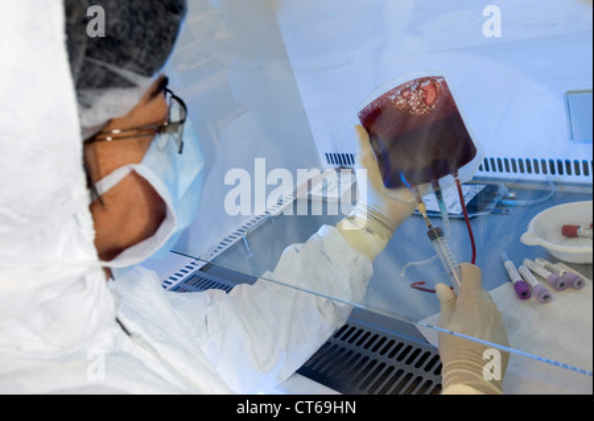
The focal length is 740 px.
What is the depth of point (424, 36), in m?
0.893
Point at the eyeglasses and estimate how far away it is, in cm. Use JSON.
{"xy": [155, 128], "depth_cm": 82.8}
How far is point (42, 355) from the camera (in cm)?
80.1
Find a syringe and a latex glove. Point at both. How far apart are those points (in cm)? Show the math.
Syringe: at (442, 248), depth ≈ 91.8 cm
Latex glove: at (374, 205), depth ≈ 99.7 cm
Offset in the image plane ≈ 9.4 cm
Depth offset = 99.7 − 91.8 = 7.9 cm
Total distance = √(offset in the image plane² + depth offset²) = √(9.4² + 7.9²) = 12.3 cm
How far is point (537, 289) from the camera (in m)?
0.816
